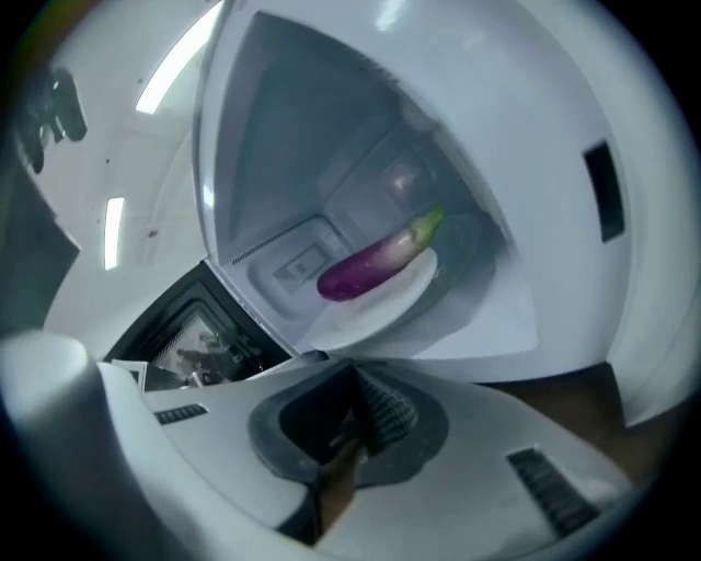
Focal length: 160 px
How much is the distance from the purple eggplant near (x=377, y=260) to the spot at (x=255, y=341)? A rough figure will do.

Estimated: 22 cm.

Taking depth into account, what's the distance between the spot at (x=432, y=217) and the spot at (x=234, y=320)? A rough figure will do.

29 cm or so.

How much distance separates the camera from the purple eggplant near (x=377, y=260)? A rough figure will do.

The depth is 17 cm.

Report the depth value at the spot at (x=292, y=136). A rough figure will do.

Maybe 11 cm.

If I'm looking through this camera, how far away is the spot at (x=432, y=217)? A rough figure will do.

It's roughly 15 cm from the lens.

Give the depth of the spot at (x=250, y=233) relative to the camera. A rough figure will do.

21 cm.

